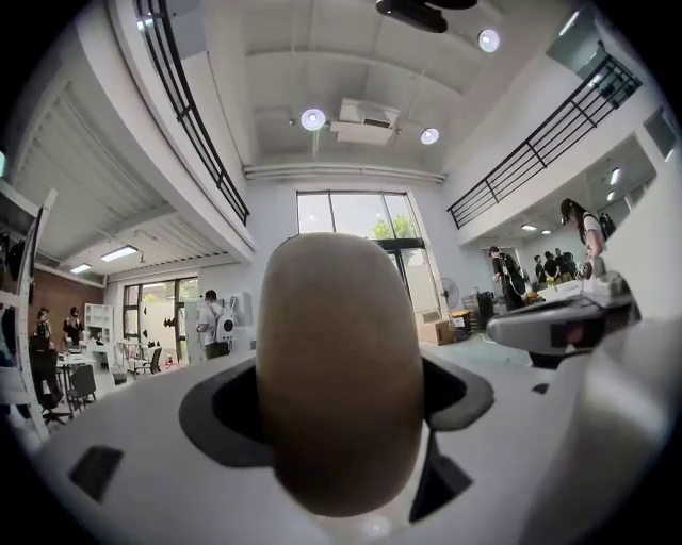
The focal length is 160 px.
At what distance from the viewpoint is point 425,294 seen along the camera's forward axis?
4202 mm

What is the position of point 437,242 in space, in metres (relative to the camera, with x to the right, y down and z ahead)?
(2.832, -0.905, 4.344)

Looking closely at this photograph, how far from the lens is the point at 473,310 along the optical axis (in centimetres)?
334.9

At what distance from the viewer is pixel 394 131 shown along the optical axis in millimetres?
3754

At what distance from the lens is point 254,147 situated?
11.067 ft

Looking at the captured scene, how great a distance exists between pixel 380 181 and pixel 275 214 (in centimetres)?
331.6

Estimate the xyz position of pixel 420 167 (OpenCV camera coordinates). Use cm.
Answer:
(279.2, -374.6, 482.4)

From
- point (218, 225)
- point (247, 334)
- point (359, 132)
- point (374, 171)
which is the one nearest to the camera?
point (218, 225)

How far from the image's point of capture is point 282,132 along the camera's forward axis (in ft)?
11.30

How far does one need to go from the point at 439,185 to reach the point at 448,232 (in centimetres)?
213.5

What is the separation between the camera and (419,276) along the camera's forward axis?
14.231 ft

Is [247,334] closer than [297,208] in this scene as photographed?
Yes

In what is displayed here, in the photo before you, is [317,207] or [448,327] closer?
[448,327]

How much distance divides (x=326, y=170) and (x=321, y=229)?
1668 millimetres

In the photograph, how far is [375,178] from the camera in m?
4.59

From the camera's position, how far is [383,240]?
4.38 metres

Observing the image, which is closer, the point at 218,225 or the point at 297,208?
the point at 218,225

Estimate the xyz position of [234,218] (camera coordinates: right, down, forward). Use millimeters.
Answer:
(-1784, -903, 2343)

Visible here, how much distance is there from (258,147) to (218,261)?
3395mm

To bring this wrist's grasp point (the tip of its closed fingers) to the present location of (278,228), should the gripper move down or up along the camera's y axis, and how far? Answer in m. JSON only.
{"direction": "up", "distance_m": 1.119}

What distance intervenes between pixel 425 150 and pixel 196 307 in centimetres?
774.8

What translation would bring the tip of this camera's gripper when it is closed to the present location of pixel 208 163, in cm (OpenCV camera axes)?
(-211.4, -178.4, 170.9)

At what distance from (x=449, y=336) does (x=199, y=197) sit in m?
4.84

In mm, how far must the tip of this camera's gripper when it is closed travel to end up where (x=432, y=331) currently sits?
3832

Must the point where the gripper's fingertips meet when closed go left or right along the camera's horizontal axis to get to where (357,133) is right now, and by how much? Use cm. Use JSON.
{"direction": "right", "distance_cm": 38.9}

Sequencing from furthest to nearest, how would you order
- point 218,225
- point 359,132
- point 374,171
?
point 374,171 > point 359,132 > point 218,225

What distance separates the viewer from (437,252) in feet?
13.89
